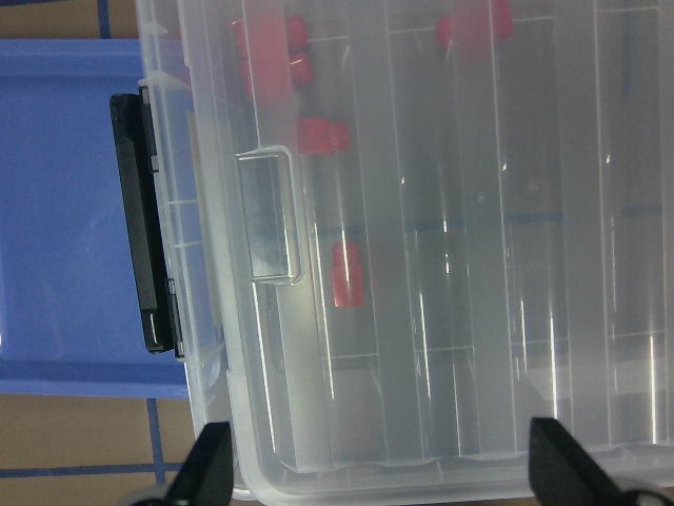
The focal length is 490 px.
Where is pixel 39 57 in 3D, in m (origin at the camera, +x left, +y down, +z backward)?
(0.268, -0.176, -0.434)

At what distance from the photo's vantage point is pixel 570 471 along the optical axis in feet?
0.391

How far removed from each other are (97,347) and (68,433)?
10.3cm

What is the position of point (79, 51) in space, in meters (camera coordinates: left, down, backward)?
(0.229, -0.180, -0.429)

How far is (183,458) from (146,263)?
0.913 feet

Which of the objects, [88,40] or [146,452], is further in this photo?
[146,452]

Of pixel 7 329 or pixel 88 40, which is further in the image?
pixel 7 329

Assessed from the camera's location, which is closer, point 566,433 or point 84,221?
point 566,433

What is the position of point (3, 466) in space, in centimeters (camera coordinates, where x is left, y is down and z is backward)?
(35.7, 22.4, -51.5)

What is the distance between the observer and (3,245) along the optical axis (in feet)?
1.568

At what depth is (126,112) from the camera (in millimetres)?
310

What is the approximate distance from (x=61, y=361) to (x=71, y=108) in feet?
0.819

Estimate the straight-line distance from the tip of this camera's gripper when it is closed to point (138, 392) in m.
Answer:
0.391

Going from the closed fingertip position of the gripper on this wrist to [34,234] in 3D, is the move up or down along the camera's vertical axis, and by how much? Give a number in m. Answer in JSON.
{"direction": "up", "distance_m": 0.077}

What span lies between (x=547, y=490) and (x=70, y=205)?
478 millimetres

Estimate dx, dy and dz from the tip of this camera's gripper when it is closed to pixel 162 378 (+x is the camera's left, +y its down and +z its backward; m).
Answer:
(0.187, 0.064, -0.320)

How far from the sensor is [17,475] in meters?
0.516

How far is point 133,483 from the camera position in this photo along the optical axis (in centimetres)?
51.5

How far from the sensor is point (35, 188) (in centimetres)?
47.1

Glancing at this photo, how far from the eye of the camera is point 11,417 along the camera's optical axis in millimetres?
506

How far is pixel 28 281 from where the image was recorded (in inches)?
18.99

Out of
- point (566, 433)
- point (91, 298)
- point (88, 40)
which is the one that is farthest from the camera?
point (91, 298)

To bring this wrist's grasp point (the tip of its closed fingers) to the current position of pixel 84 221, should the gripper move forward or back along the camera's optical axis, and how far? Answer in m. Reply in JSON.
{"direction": "forward", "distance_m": 0.314}

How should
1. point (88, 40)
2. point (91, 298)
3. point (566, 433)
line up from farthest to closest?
point (91, 298), point (88, 40), point (566, 433)

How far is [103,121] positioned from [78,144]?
1.32 inches

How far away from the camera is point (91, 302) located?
1.586 ft

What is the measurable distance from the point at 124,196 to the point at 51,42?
217mm
